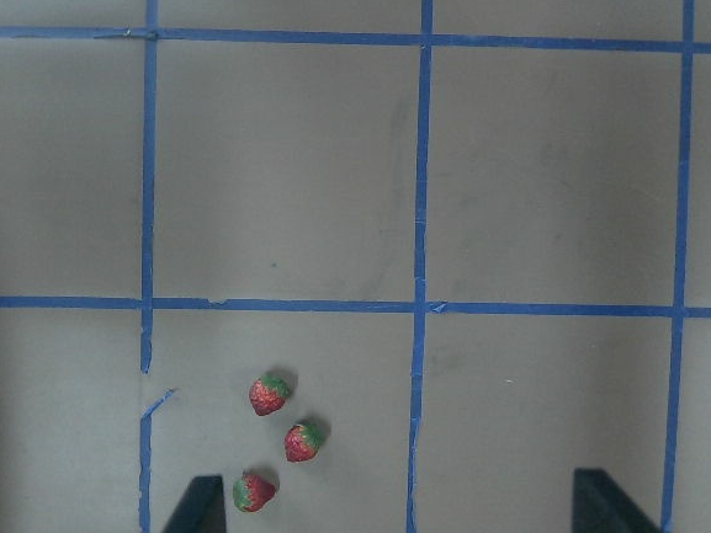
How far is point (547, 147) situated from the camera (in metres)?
0.508

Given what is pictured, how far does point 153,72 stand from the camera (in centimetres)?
49.8

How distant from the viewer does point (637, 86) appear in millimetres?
508

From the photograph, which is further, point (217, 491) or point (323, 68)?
point (323, 68)

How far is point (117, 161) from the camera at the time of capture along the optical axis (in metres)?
0.499

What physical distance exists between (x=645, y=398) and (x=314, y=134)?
0.380m

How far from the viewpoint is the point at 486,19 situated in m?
0.504

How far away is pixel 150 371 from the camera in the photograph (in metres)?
0.505

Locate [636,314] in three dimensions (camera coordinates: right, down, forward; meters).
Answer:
(0.252, 0.043, 0.515)

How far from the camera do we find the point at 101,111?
19.58 inches

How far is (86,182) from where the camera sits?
0.499 m

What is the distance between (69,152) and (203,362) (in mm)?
217

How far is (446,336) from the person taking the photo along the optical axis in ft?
1.678

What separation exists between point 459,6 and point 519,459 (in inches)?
15.98

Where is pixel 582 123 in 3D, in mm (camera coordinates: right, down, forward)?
(200, -126, 508)

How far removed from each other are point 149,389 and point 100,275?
110 millimetres

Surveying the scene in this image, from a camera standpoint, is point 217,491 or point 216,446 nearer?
point 217,491

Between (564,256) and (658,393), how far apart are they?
0.500 ft

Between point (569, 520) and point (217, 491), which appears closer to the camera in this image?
point (217, 491)

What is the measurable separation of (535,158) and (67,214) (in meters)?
0.414

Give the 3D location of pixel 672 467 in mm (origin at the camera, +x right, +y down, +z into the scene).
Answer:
(290, 184, 520)
